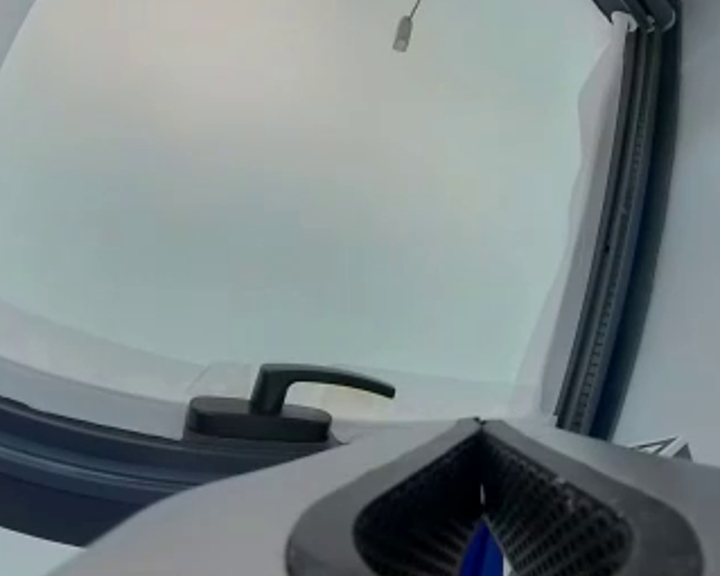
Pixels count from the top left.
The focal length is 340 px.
<question>Please report the distance between the lens and pixel (x=391, y=339). Measure in centimeters. Round it.</question>
<answer>about 35 cm</answer>
<question>Please report the distance between the lens and pixel (x=391, y=274). Measure in centimeters. Round it.</question>
<answer>about 34 cm</answer>
<question>Please report the distance between the lens and pixel (x=477, y=258). Measure in centimeters. Round it.</question>
<answer>about 37 cm</answer>
<question>Please report the distance between the lens and pixel (x=278, y=457). Measure in centimeters. Round it.</question>
<answer>about 27 cm</answer>
